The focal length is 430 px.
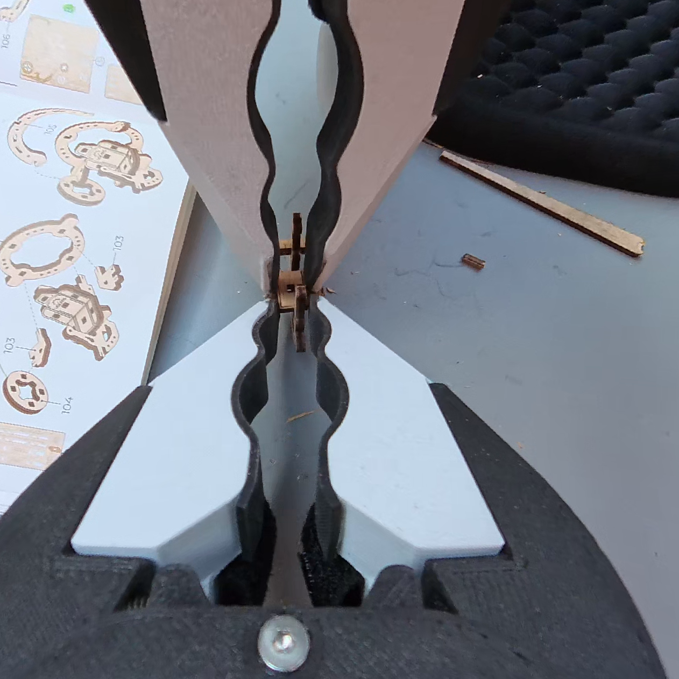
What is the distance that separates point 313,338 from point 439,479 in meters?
0.060

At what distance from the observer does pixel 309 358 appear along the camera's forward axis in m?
0.163

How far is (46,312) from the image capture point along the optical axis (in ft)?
0.451

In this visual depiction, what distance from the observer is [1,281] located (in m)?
0.136

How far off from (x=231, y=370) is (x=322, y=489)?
3.7 cm

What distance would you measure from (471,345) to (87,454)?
0.468 ft

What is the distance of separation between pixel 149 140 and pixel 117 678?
6.59 inches

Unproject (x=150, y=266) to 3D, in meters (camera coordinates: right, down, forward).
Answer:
(-0.066, -0.025, 0.145)

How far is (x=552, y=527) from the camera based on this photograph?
0.070 metres

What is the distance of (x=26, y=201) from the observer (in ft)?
0.462

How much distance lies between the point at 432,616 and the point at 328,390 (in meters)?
0.057

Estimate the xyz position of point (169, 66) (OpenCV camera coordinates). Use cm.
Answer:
(-3.5, -5.5, 8.5)

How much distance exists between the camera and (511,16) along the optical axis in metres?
0.205

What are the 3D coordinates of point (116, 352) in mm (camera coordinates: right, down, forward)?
(-76, 5, 140)

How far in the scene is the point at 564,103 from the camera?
0.638 feet

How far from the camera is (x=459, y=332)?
178mm

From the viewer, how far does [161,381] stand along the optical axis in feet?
0.306

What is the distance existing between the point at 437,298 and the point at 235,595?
0.131 m
